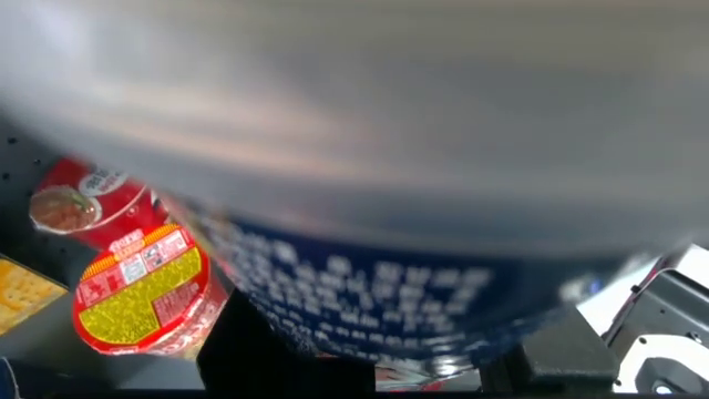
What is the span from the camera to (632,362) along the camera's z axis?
0.377m

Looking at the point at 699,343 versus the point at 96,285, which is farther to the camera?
the point at 699,343

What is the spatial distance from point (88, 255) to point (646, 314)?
0.620 m

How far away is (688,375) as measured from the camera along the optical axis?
36.4cm

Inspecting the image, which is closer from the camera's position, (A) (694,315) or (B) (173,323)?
(B) (173,323)

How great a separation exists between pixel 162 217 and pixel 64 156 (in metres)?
0.116

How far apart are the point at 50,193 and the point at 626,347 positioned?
57.7 centimetres

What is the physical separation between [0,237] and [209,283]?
22.7 centimetres

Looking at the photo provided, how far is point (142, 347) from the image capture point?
227 millimetres

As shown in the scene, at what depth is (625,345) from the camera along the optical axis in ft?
1.287

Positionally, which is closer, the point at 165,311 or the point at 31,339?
the point at 165,311

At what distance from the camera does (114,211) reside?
11.36 inches

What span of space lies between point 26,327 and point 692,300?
688mm

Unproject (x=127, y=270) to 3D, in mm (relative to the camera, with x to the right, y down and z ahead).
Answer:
(-161, 48, 255)

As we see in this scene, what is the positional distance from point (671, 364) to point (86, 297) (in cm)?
53.8

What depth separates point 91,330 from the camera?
0.230 metres

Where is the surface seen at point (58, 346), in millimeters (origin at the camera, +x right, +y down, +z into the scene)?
(-271, 132, 327)

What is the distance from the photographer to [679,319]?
0.399 meters

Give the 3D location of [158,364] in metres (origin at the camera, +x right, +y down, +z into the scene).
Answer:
(-0.171, 0.141, 0.314)

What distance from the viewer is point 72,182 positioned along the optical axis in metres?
0.297

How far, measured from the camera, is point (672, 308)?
407 mm
